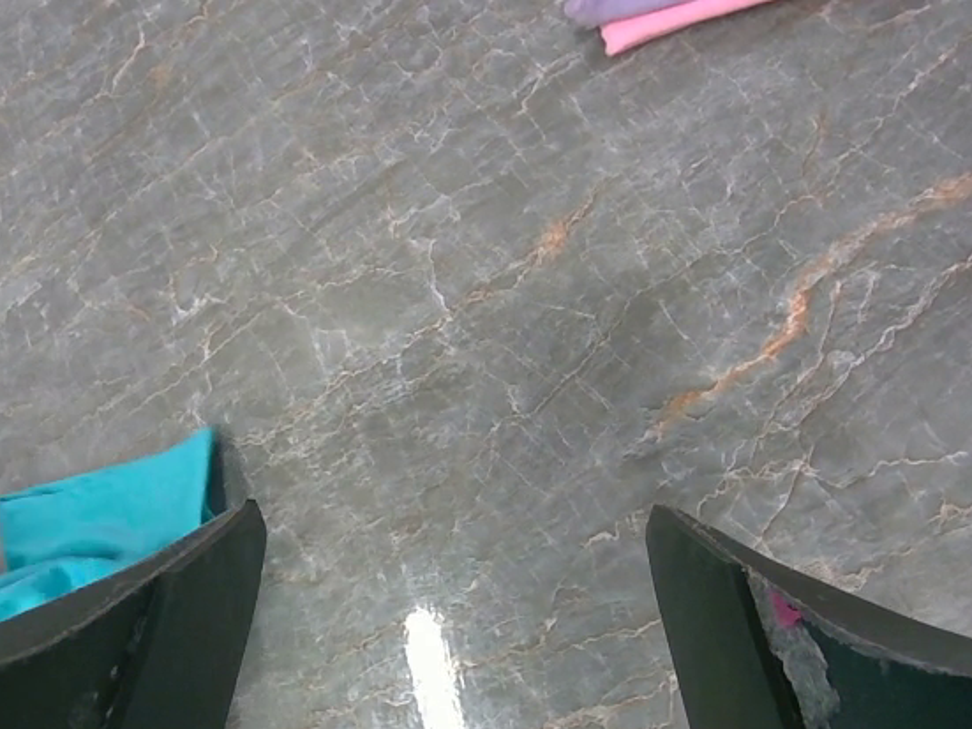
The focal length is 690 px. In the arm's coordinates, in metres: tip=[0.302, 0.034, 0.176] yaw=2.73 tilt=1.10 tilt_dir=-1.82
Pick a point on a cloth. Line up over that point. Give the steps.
Cloth: at (628, 34)
Where the gripper would land: (575, 545)
Gap right in the image ~ 0.040 m
Gap up in the image ~ 0.234 m
Image right, in the arm's axes = (cos(yaw), sin(yaw)) = (cos(2.73), sin(2.73)) = (-0.916, 0.400)
Image up, in the arm's axes = (-sin(yaw), cos(yaw)) = (-0.400, -0.916)
Move = gap right * image right + gap up * image up = 0.040 * (-0.916, 0.400) + 0.234 * (-0.400, -0.916) = (-0.130, -0.198) m
New position = tip + move = (0.302, 0.034) + (-0.130, -0.198) = (0.172, -0.164) m
Distance to move = sqrt((-0.130)**2 + (-0.198)**2) = 0.237 m
Already lined up (within 0.02 m)? 0.237 >= 0.02, so no
